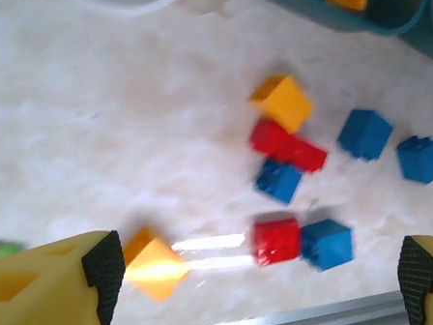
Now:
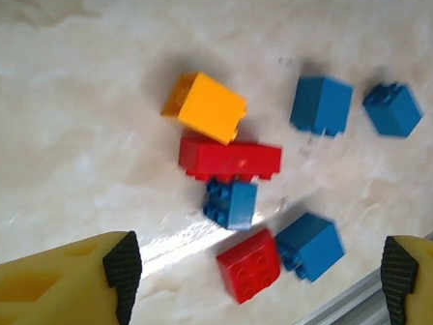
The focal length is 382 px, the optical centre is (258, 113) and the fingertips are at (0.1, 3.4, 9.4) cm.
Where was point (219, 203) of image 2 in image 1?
[270, 178]
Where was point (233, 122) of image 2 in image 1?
[299, 119]
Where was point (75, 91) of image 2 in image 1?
[198, 63]
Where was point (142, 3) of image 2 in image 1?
[259, 18]
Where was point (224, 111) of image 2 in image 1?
[295, 109]
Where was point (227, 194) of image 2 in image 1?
[278, 172]
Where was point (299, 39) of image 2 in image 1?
[360, 80]
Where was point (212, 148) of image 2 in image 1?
[278, 133]
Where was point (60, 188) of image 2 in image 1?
[167, 126]
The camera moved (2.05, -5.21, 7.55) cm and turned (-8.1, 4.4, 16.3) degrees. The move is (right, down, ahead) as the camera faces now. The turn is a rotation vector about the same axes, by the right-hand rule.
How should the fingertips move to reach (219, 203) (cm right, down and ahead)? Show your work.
Same point in image 1: (270, 178)
Lens distortion: small
Without the rotation = (270, 178) rotated by (8.1, -4.4, -16.3) degrees = (251, 122)
Disparity in y = 122 - 203 = -81 px
Pixels from centre = 122 - 113 = 9 px
Depth = (focal length · move down - pixels from centre · move ahead) / disparity = (382 · (-5.21) - 9 · 7.55) / (-81) = (-1990.22 - 67.95) / (-81) = -2058.17 / (-81) = 25.4 cm
Right of the camera = (x - centre x) · depth / focal length = (219 - 258) · 25.4 / 382 = -2.6 cm
Down from the camera = (y - centre y) · depth / focal length = (203 - 113) · 25.4 / 382 = 6.0 cm
From the fingertips = (right, down, depth) - fingertips = (-2.6, 6.0, 25.4) - (0.1, 3.4, 9.4) = (-2.7, 2.6, 16.0) cm
Would the fingertips close on that exact spot? no
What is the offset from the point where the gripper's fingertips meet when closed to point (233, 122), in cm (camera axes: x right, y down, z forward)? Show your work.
Same point in image 1: (299, 119)
Lens distortion: small
Without the rotation = (299, 119) rotated by (8.1, -4.4, -16.3) degrees = (262, 58)
Disparity in y = 58 - 122 = -64 px
Pixels from centre = 58 - 113 = -55 px
Depth = (focal length · move down - pixels from centre · move ahead) / disparity = (382 · (-5.21) - (-55) · 7.55) / (-64) = (-1990.22 - (-415.25)) / (-64) = -1574.97 / (-64) = 24.6 cm
Right of the camera = (x - centre x) · depth / focal length = (233 - 258) · 24.6 / 382 = -1.6 cm
Down from the camera = (y - centre y) · depth / focal length = (122 - 113) · 24.6 / 382 = 0.6 cm
From the fingertips = (right, down, depth) - fingertips = (-1.6, 0.6, 24.6) - (0.1, 3.4, 9.4) = (-1.7, -2.8, 15.2) cm
Would the fingertips close on that exact spot? no
